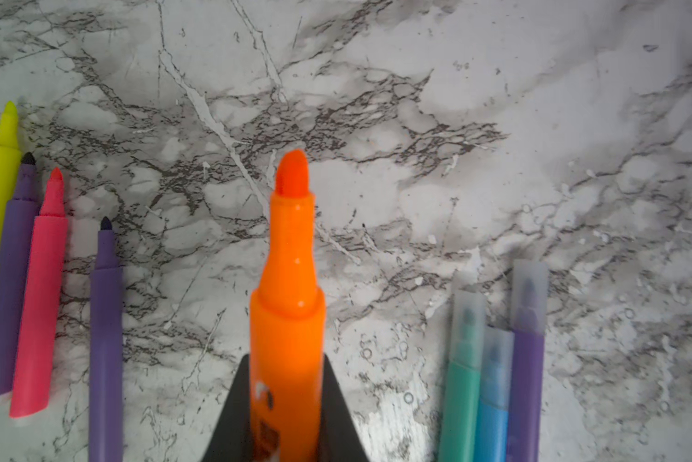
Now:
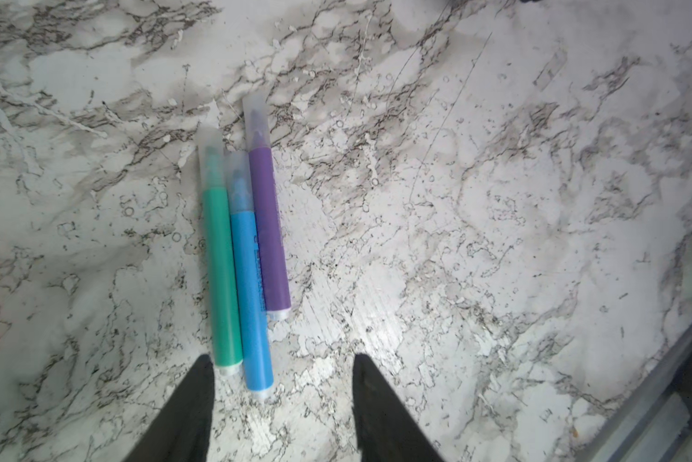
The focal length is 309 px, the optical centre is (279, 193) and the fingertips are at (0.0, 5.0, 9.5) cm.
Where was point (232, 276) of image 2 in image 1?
out of view
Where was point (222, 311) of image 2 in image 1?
out of view
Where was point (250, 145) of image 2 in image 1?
[515, 320]
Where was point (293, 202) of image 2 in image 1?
[548, 399]
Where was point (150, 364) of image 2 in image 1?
out of view
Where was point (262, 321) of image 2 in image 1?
out of view
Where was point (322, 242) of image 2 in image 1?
out of view
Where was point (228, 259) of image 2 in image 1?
[469, 458]
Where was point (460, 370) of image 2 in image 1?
out of view
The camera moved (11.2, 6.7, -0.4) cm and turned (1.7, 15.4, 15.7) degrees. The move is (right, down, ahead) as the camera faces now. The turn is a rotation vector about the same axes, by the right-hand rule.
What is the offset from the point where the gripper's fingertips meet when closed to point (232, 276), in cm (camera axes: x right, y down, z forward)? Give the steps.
In image 1: out of view, so can't triangulate
Depth ≈ 17.9 cm
Right of the camera ≈ -2.7 cm
Down from the camera ≈ 4.5 cm
Offset = (right, down, depth) - fingertips = (-2.7, 4.5, 17.9) - (0.0, 5.0, 9.5) = (-2.7, -0.5, 8.4) cm
Between the fingers? no
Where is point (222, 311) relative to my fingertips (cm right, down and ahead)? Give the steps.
In image 1: out of view, so can't triangulate
Depth ≈ 17.2 cm
Right of the camera ≈ -3.2 cm
Down from the camera ≈ 6.2 cm
Offset = (right, down, depth) - fingertips = (-3.2, 6.2, 17.2) - (0.0, 5.0, 9.5) = (-3.2, 1.2, 7.7) cm
Between the fingers? no
